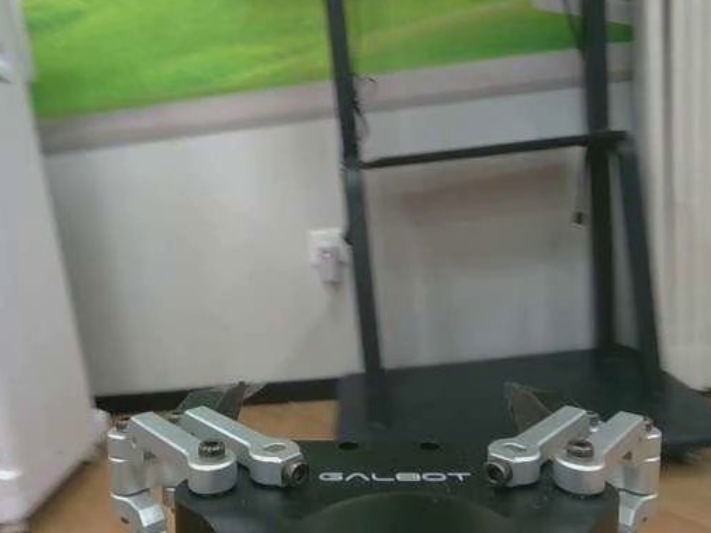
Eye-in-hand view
### please estimate depth for the spot at (366, 153)
Reply in plain English.
Looks like 4.2 ft.

### camera to the spot at (625, 89) distance pls
Reply in plain English.
About 4.1 ft from the camera.

### Give me the direct distance from the spot at (364, 155) to the spot at (24, 92). Reply in plain English.
approx 2.3 ft

### Is the spot at (24, 92) farther from the camera than the spot at (224, 117)? Reply YES or NO.
NO

### Distance of the spot at (184, 234) from the lens? Reply in plain English.
That's 4.4 ft.

### Straight-line distance, the spot at (224, 117) to the spot at (366, 153)? Reply in plain English.
They're about 1.1 ft apart.

